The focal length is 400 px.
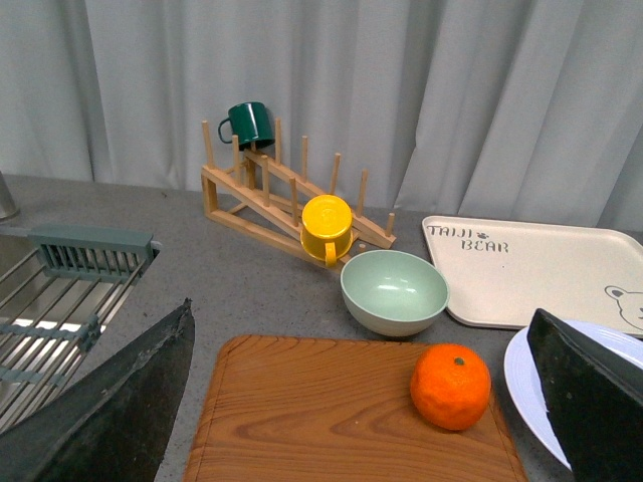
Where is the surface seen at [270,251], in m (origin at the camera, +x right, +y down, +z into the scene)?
(-0.081, 0.007, 0.649)

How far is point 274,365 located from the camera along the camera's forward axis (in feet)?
1.453

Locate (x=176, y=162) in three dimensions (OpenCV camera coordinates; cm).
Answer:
(-28.8, -16.9, 79.6)

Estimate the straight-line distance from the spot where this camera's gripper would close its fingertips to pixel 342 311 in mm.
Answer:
442

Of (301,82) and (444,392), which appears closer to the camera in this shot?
(444,392)

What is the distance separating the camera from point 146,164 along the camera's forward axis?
0.789 metres

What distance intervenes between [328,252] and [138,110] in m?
0.468

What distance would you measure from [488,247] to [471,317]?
0.673ft

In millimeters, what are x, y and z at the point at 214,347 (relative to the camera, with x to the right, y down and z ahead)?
(-125, 118, 469)

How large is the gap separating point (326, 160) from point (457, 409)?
51.0cm

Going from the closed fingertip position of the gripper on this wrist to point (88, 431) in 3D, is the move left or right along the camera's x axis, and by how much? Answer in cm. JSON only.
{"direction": "left", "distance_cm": 4.6}

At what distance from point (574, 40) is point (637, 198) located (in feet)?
1.132

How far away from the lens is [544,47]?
60.2cm

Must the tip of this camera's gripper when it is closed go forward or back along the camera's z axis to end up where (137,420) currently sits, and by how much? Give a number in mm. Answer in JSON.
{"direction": "back", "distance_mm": 28}

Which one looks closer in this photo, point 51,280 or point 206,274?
point 206,274

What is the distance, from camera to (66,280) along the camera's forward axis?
661 millimetres

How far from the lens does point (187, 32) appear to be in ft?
2.131

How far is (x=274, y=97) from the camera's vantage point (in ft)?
2.303

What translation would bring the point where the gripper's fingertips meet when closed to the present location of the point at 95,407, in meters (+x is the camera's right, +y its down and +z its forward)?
(-0.047, 0.008, -0.037)

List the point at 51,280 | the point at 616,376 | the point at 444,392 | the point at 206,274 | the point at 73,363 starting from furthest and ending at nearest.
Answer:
1. the point at 51,280
2. the point at 206,274
3. the point at 73,363
4. the point at 444,392
5. the point at 616,376

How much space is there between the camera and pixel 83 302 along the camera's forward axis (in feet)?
2.028

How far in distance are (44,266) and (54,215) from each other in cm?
9.5

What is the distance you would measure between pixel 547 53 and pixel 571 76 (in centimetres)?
6.5

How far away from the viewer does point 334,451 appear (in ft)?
1.203

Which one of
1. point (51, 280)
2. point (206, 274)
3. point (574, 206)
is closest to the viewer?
point (206, 274)

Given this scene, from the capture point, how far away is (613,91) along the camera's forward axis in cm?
63.6
